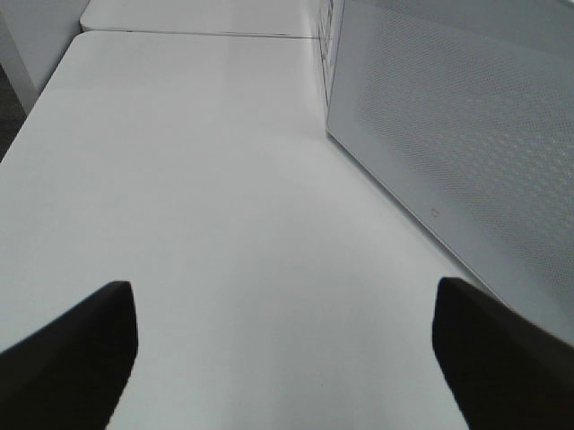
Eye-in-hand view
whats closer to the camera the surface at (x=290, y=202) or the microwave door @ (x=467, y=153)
microwave door @ (x=467, y=153)
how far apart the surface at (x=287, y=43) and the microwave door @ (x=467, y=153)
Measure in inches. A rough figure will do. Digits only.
15
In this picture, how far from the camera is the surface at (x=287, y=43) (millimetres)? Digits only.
665
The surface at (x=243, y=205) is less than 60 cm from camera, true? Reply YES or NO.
YES.
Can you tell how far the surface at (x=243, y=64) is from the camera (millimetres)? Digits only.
625
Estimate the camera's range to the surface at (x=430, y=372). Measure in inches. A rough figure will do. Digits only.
13
